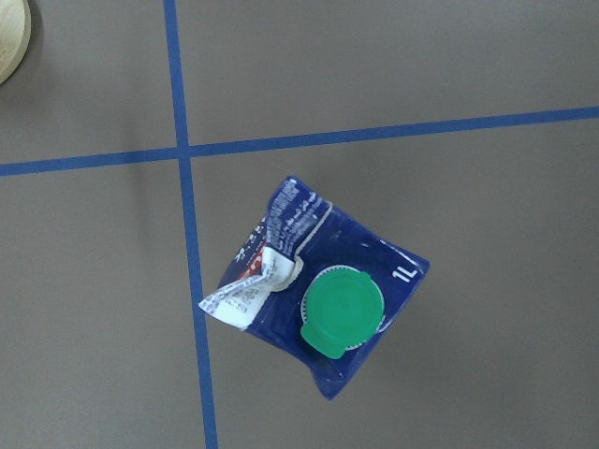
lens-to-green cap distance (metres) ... 0.171
